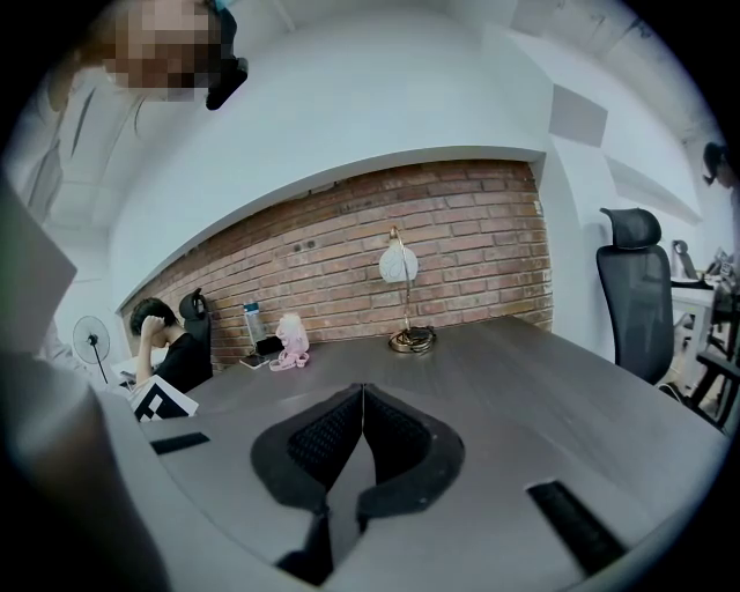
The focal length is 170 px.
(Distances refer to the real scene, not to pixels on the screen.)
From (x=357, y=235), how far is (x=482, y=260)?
52.4 cm

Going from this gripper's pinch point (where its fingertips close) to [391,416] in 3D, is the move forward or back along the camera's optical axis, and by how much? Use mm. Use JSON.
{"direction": "back", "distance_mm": 28}

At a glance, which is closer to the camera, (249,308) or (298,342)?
(298,342)

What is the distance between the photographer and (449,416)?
25.4cm

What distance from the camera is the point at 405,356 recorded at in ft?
1.689

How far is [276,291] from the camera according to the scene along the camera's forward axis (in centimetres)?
78.7

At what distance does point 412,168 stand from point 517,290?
0.686 meters

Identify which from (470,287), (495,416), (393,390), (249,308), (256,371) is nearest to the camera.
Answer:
(495,416)

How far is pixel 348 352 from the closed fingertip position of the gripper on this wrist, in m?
0.540

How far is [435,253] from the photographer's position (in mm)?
655

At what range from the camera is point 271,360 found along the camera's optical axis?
628mm

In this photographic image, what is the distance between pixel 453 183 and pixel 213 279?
1361mm

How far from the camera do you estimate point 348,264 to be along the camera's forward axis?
0.714 metres

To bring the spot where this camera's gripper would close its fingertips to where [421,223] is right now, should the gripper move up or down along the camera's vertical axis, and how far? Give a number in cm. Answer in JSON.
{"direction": "up", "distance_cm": 35.7}

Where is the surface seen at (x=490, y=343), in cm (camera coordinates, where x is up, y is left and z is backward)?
(-13.4, -37.8, -45.8)

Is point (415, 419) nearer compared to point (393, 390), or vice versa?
point (415, 419)

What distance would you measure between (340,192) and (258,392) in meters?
0.795

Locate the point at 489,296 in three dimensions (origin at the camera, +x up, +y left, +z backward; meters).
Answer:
(0.014, -0.513, -0.640)

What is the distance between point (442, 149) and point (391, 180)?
9.18 inches

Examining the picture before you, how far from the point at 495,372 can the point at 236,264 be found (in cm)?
116.5

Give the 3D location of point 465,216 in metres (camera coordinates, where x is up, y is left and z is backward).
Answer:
(0.337, -0.399, -0.612)

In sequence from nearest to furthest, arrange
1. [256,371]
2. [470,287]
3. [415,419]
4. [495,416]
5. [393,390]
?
[415,419] → [495,416] → [393,390] → [256,371] → [470,287]

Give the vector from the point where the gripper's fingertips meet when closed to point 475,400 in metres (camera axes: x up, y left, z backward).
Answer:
(-0.138, -0.213, -0.165)

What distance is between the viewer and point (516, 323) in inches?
21.20

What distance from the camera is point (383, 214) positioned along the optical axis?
664 millimetres

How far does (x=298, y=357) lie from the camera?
58.3cm

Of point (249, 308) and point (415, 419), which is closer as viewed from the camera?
point (415, 419)
